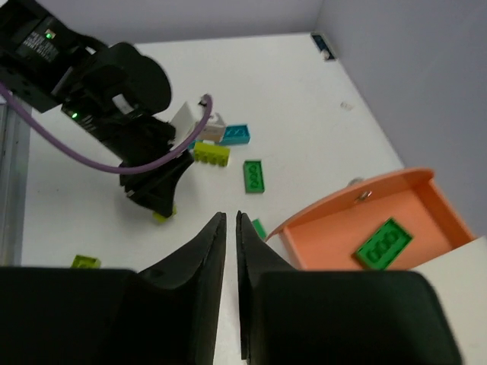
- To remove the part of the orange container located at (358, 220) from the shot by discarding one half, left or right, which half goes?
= right
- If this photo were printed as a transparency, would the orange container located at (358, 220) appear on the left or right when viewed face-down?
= left
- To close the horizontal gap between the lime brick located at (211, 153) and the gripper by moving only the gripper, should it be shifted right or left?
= left
